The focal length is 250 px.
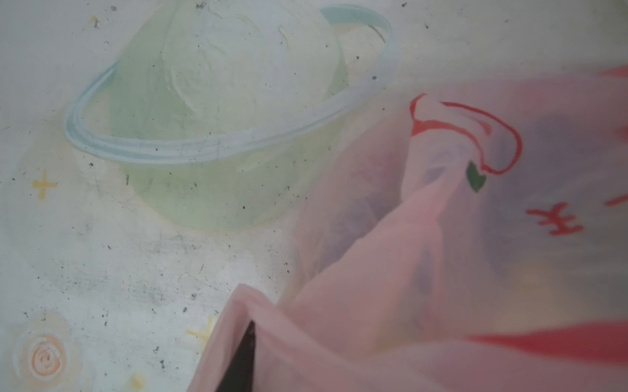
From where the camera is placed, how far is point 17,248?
0.626 ft

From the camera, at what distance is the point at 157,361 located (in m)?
0.181

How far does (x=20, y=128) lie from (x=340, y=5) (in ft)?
0.962

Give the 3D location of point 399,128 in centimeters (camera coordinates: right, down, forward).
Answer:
(6.0, -4.6, 18.5)

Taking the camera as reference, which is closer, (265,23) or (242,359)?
(242,359)

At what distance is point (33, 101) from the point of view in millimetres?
199

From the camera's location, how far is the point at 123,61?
197 mm

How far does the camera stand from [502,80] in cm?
18.5

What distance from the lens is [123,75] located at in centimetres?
19.7

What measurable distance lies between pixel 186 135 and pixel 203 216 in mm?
63

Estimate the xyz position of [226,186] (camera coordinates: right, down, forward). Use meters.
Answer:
(-0.068, -0.007, 0.187)

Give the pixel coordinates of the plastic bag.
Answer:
[426,226]

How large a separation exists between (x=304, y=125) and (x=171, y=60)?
0.406 ft

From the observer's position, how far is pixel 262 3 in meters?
0.196

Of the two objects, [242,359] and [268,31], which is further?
[268,31]

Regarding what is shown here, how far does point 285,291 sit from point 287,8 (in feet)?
0.670

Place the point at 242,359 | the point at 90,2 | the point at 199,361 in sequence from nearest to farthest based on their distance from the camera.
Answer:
the point at 242,359
the point at 199,361
the point at 90,2

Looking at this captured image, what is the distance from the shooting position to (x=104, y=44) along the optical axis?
199mm
